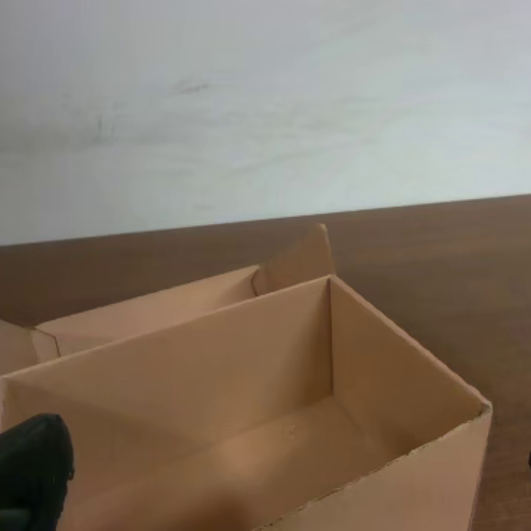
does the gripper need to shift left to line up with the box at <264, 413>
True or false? True
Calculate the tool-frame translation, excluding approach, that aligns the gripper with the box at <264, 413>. It's 1.2 in left and 6.4 in down.
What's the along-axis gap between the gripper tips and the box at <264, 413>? 7.1 in or so.
